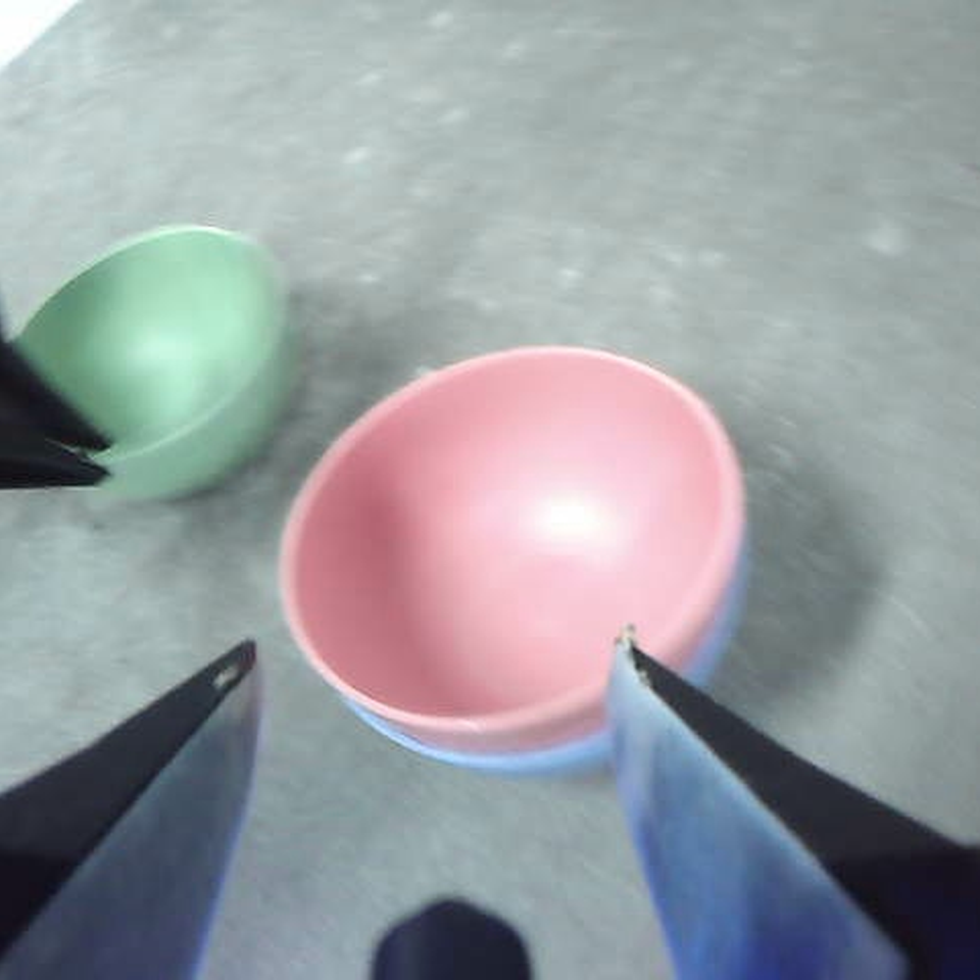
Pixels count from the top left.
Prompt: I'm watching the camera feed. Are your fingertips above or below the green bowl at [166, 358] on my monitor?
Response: Below

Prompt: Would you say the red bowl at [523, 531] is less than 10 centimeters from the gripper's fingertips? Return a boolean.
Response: False

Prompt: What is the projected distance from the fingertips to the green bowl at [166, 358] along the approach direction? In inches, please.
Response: 15.3 inches

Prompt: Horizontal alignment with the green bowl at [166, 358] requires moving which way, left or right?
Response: Left

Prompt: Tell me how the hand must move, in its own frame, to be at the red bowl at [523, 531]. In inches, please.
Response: Right 1.4 inches, then down 3.1 inches, then forward 8.8 inches

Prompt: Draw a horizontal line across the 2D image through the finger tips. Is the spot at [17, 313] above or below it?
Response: Above

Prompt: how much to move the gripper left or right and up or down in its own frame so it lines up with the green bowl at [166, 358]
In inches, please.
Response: Left 5.9 inches, then down 1.8 inches

